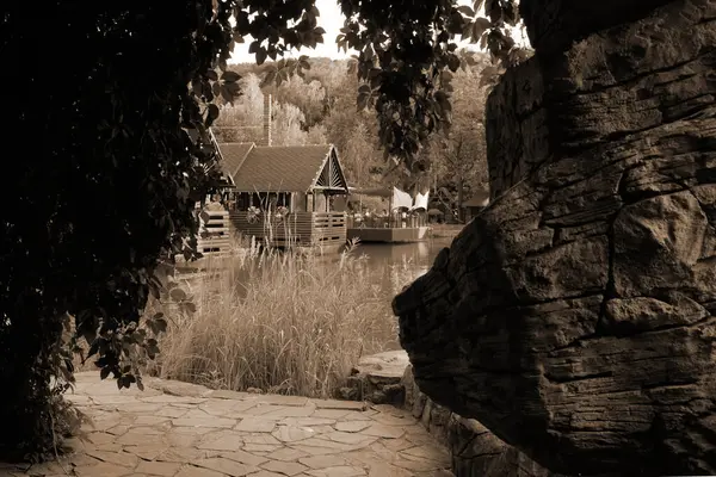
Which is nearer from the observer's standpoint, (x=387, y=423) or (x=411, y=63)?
(x=411, y=63)

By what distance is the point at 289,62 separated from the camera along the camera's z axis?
3246 mm

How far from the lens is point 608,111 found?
1.48 metres

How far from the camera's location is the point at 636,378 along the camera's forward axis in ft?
4.58

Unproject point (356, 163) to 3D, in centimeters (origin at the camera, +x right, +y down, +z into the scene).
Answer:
(-13, -534, 4856)

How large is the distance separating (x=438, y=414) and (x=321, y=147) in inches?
1144

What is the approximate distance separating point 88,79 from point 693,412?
209 centimetres

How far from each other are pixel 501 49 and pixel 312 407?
11.1 ft

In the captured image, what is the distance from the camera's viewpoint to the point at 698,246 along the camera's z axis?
1401mm

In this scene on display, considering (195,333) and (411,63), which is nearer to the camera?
(411,63)

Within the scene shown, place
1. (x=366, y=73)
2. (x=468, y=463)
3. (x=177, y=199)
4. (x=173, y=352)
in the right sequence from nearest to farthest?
(x=177, y=199) → (x=366, y=73) → (x=468, y=463) → (x=173, y=352)

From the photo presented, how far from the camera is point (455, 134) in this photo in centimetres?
4631

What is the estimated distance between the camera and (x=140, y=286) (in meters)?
2.73

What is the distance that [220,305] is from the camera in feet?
21.9

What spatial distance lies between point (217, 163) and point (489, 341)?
1935mm

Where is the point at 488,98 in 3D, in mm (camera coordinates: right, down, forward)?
(393, -422, 2039)

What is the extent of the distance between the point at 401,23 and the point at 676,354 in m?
1.89

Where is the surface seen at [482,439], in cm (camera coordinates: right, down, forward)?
(69, 112, 377)

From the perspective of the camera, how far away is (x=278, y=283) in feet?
22.5

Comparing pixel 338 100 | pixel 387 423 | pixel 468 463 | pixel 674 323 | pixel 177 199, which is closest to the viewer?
pixel 674 323

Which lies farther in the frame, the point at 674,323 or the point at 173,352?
the point at 173,352

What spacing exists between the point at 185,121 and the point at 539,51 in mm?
1438

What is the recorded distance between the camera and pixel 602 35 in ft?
5.02
